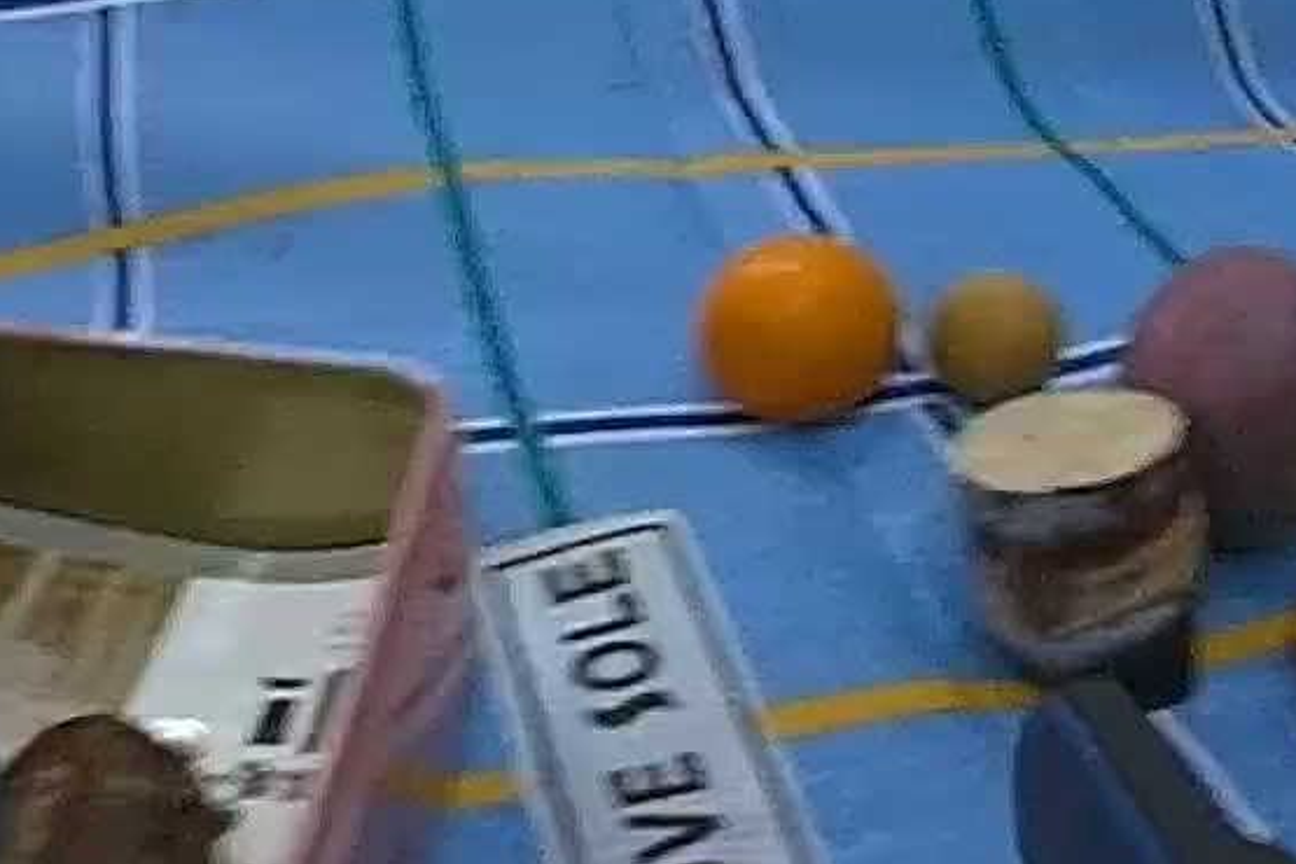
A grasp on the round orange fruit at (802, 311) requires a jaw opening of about 3.9 cm.
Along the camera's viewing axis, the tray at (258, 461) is 22.7 cm out.
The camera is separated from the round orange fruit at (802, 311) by 25.9 cm.
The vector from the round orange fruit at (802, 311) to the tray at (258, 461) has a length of 10.2 cm.
